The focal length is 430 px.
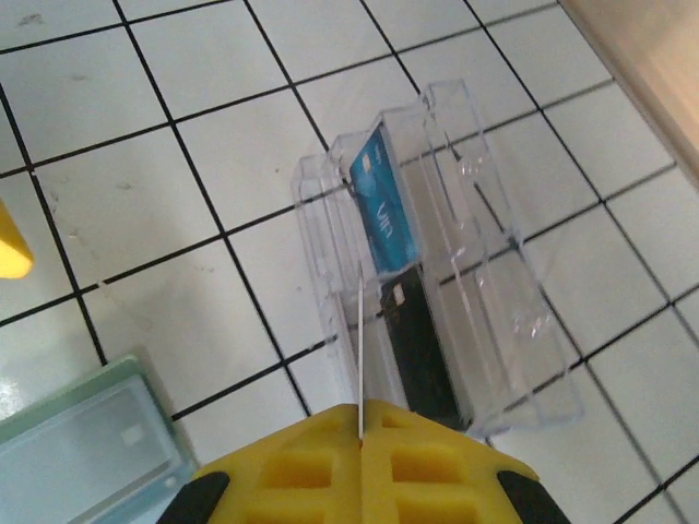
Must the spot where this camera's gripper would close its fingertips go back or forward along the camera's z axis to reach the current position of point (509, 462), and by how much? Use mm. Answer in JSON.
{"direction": "back", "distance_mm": 29}

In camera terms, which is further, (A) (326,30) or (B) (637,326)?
(A) (326,30)

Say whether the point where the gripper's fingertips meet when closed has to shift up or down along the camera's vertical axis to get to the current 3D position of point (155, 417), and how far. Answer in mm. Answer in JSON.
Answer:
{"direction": "down", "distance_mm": 55}

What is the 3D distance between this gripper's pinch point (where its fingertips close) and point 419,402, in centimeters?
16.3

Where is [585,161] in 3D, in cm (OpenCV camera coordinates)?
(21.0, -9.4, 37.9)

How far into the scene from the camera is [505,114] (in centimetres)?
38.0

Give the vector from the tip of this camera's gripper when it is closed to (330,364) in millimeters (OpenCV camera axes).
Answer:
(-15, 31, 198)

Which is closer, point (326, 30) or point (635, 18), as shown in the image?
point (326, 30)

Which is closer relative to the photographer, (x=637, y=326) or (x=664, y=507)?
(x=664, y=507)

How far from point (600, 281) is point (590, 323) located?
3.8 cm

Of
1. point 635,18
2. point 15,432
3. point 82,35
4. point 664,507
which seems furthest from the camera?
point 635,18

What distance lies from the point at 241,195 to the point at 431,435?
0.894 ft

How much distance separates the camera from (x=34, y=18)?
330 millimetres

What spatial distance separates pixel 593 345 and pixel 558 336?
29 mm

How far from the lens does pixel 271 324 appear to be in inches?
11.50

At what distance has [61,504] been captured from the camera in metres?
0.233

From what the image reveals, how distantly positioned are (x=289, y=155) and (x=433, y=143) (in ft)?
0.390

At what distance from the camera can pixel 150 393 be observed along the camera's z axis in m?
0.259

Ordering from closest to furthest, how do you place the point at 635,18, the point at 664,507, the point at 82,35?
the point at 664,507, the point at 82,35, the point at 635,18

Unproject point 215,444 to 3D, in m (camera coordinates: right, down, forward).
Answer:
(-0.082, 0.110, 0.265)

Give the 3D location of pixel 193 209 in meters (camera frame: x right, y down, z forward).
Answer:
(-0.111, -0.041, 0.307)

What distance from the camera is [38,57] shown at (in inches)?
12.66

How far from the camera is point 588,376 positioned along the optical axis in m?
0.319

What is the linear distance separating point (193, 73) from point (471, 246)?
0.846 ft

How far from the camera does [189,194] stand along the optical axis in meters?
0.310

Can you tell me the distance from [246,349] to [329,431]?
220mm

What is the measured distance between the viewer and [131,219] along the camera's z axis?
11.71 inches
